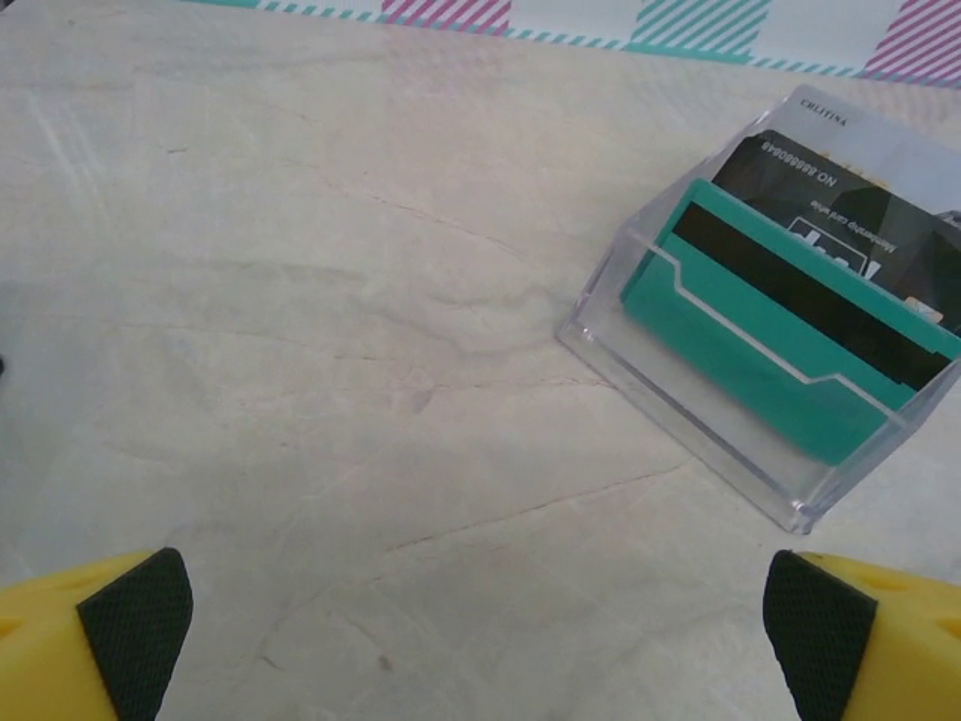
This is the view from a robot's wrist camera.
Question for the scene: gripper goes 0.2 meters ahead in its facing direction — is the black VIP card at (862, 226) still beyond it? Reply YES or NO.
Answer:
NO
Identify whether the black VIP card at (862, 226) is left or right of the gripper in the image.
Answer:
Right for the black VIP card at (862, 226).
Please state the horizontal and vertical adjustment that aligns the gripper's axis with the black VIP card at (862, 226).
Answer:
Move 0.126 meters to the right and 0.029 meters up.
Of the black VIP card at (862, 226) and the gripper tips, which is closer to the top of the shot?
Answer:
The black VIP card at (862, 226) is nearer the top of the shot than the gripper tips.
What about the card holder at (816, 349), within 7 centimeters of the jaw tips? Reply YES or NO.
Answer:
NO
